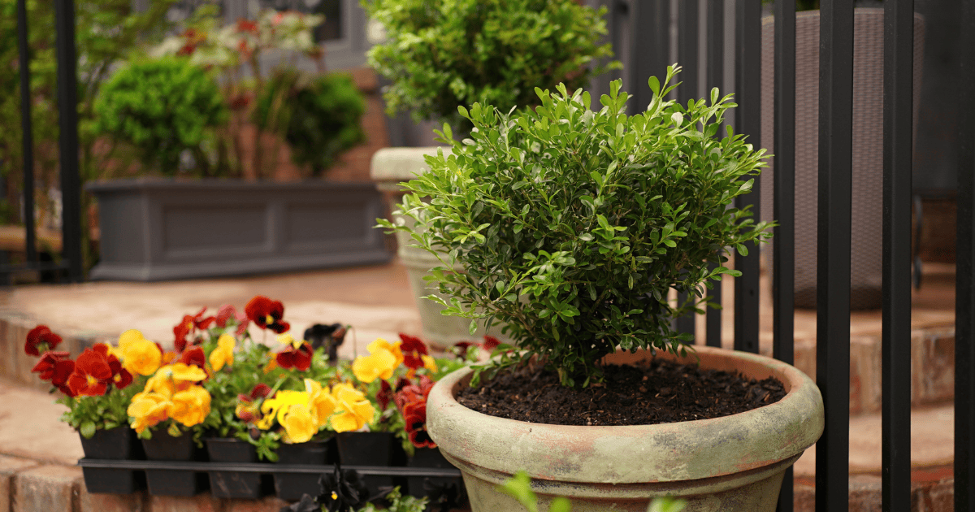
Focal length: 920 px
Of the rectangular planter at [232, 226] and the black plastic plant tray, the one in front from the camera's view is the black plastic plant tray.
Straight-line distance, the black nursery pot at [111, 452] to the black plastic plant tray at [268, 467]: 20.9 centimetres.
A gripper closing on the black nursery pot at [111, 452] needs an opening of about 7.6 centimetres.
